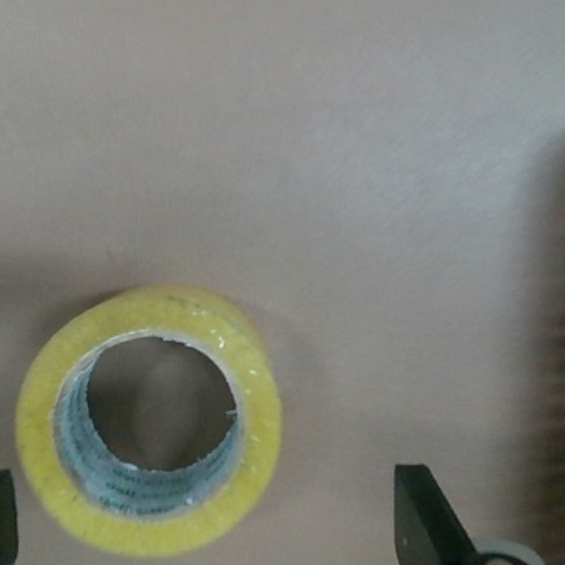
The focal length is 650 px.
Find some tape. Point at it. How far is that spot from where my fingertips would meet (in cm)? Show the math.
Where the fingertips would meet: at (206, 479), depth ≈ 16.4 cm
Tape: at (128, 509), depth ≈ 26.3 cm
Ahead = object depth − fingertip depth = 26.3 − 16.4 = 9.9 cm
Right of the fingertips ≈ -3.8 cm
Down from the fingertips ≈ 4.9 cm
Straight-line distance = √(ahead² + right² + down²) = √(9.9² + (-3.8)² + 4.9²) = 11.7 cm
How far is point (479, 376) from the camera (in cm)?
29.7
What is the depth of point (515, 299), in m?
0.295
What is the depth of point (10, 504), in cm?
14.7
